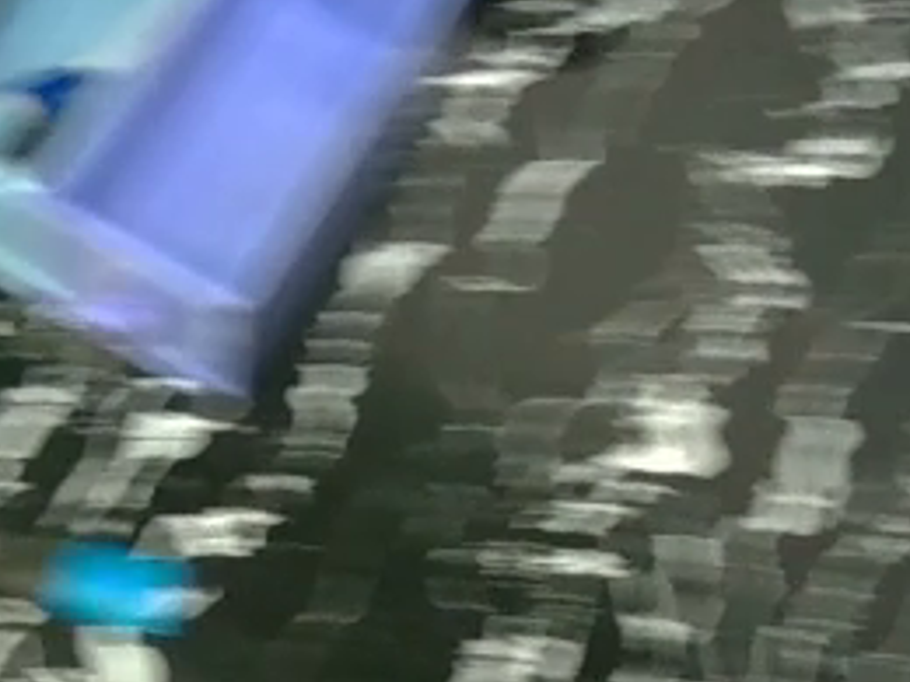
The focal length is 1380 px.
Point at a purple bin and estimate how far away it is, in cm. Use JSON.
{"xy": [218, 187], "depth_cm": 52.2}
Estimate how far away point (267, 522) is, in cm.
49.1
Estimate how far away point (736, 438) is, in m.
0.515
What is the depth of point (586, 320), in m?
0.524
